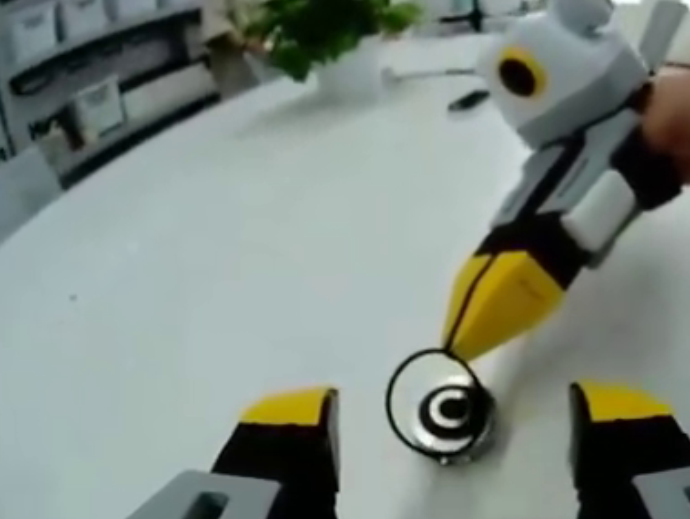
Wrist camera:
What's the depth of the spot at x=232, y=414 in this frame? Measure in centimetres. A rough figure will do. Answer in JSON.
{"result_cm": 21}
Say how far the spot at x=419, y=366 is from the spot at x=232, y=414. Measure in centimetres. A rough figure will do. Answer in JSON.
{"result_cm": 12}
Is the spot at x=395, y=82 further back in the scene than the spot at x=485, y=142? Answer in JSON.
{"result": true}
Between the spot at x=503, y=190 and the spot at x=561, y=228, what's closest to the camera? Answer in JSON.
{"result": "spot at x=561, y=228"}
Which is nearer to us in this shot, the spot at x=419, y=366 or the spot at x=608, y=40? Answer in JSON.
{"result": "spot at x=608, y=40"}
